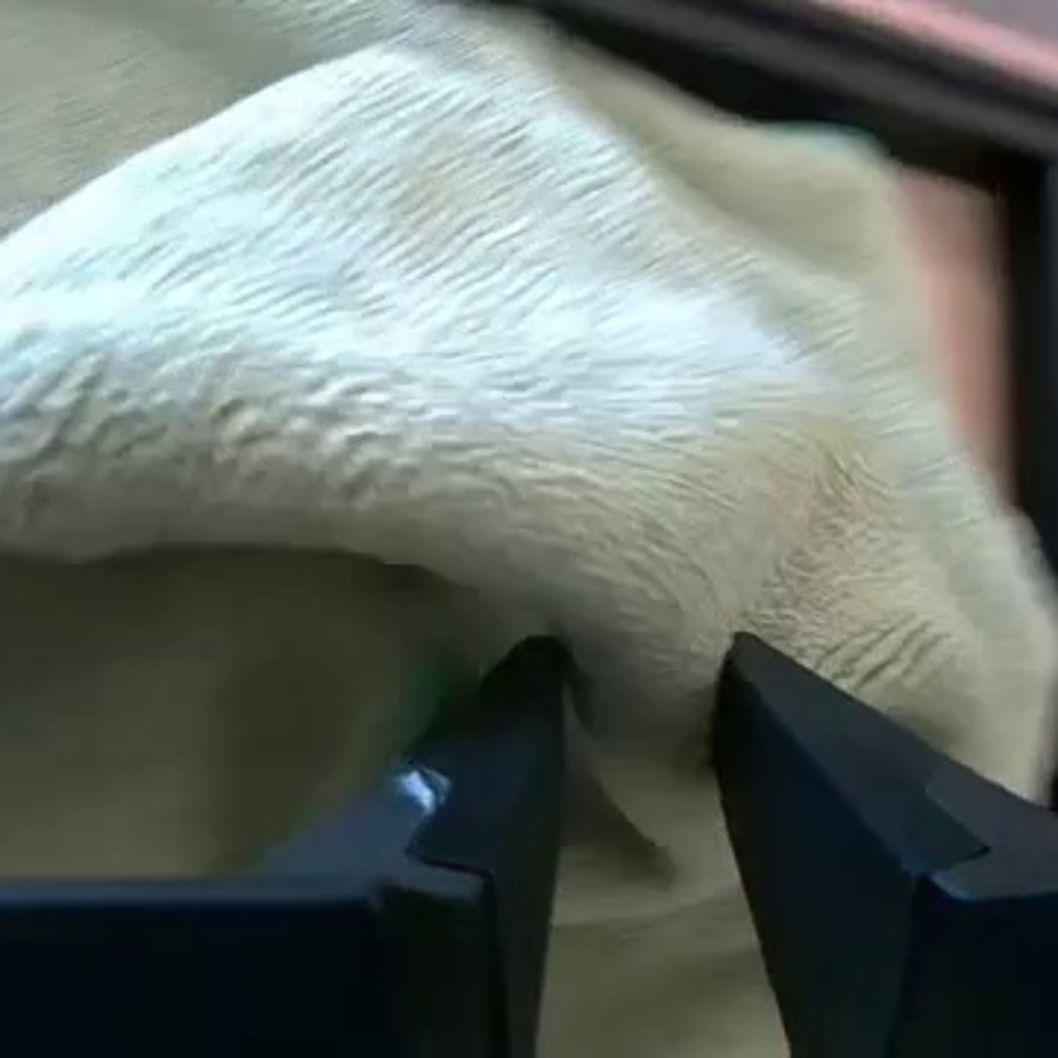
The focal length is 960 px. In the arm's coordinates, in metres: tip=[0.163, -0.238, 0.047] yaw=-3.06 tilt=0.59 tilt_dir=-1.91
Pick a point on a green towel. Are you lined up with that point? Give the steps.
Green towel: pixel (630, 653)
Spot straight below the gripper: (659, 689)
Error right in the picture: about -0.007 m
Error up in the picture: about 0.004 m
Picture right, in the arm's axes = (cos(yaw), sin(yaw)) = (cos(-3.06), sin(-3.06)) = (-0.997, -0.082)
Picture up, in the arm's axes = (-sin(yaw), cos(yaw)) = (0.082, -0.997)
Move = error right * picture right + error up * picture up = -0.007 * (-0.997, -0.082) + 0.004 * (0.082, -0.997) = (0.007, -0.003) m
New position = tip + move = (0.163, -0.238) + (0.007, -0.003) = (0.170, -0.241) m
Length of the move = sqrt(0.007^2 + (-0.003)^2) = 0.008 m
Lined up (within 0.02 m)? 0.008 < 0.02, so yes
